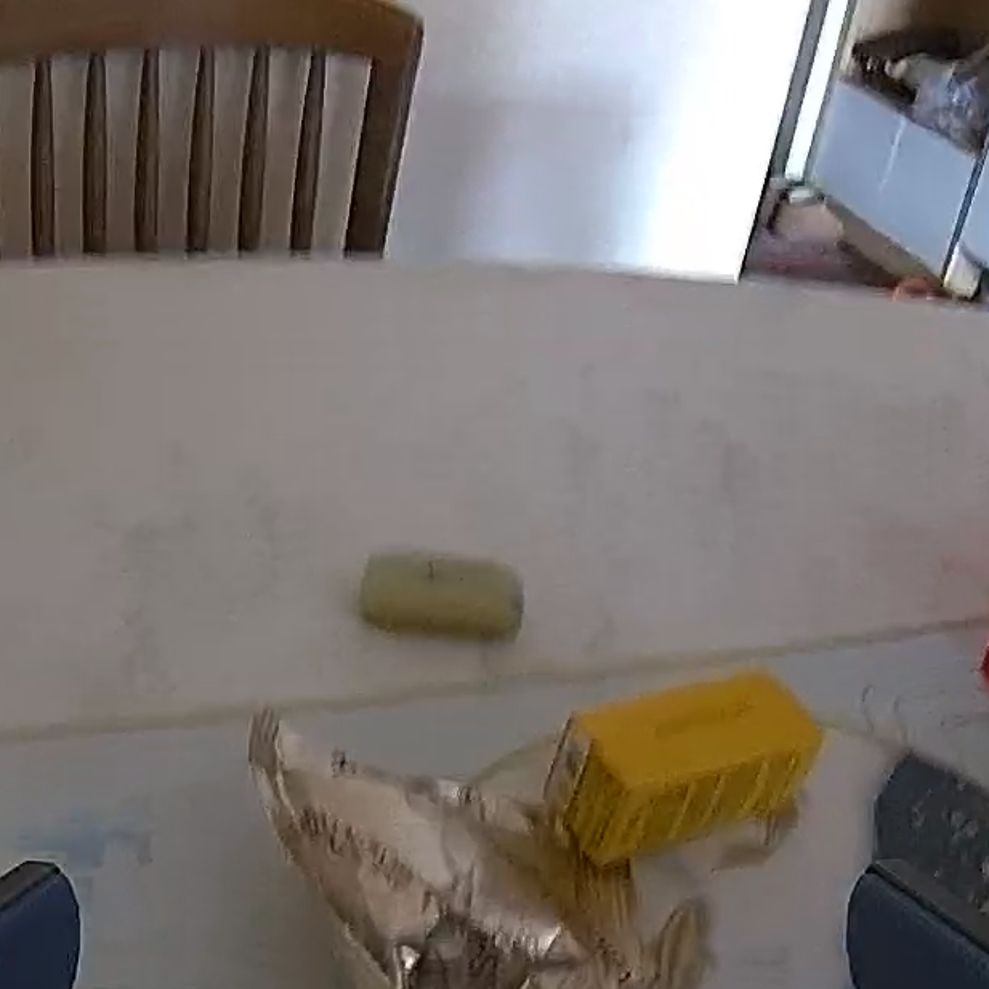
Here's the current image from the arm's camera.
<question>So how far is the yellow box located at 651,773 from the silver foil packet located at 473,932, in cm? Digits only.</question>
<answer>7.8</answer>
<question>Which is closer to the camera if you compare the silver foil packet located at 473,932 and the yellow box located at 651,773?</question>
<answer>silver foil packet</answer>
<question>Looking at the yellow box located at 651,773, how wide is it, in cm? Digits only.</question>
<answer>4.0</answer>
